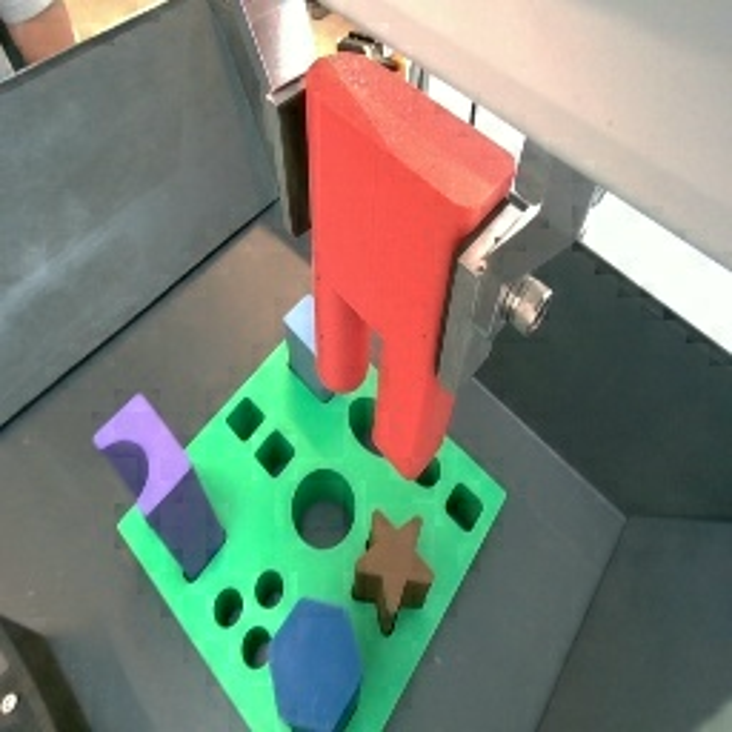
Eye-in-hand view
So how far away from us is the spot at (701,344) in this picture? Maybe 33.2 centimetres.
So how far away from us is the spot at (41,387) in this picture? Maybe 45.6 centimetres.
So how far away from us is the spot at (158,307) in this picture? Maybe 51.6 centimetres.
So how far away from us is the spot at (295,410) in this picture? Maybe 40.6 centimetres.
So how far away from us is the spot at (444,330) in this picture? Maybe 12.7 centimetres.
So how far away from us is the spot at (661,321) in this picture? Maybe 34.4 centimetres.
